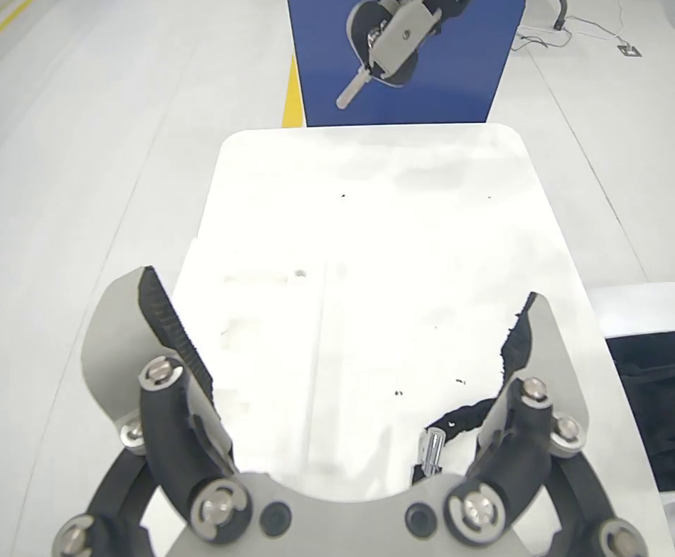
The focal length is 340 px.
Comparing the blue cabinet seen at column 472, row 77 and point column 7, row 393, the smaller distance from the camera belongs to the blue cabinet seen at column 472, row 77.
Comparing point column 3, row 377 and point column 320, row 347, the smaller distance from the camera belongs to point column 320, row 347.
Comparing point column 352, row 384 and point column 202, row 232, the smaller distance from the camera belongs to point column 352, row 384.
